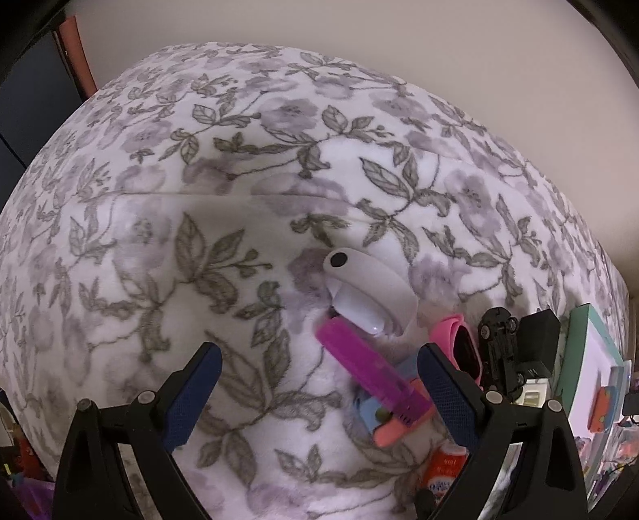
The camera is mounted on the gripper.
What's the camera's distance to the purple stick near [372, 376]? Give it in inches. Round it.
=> Roughly 5 in
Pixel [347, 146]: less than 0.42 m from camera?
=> Yep
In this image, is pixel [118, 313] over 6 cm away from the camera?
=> Yep
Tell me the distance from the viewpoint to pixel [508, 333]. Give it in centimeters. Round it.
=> Roughly 14 cm
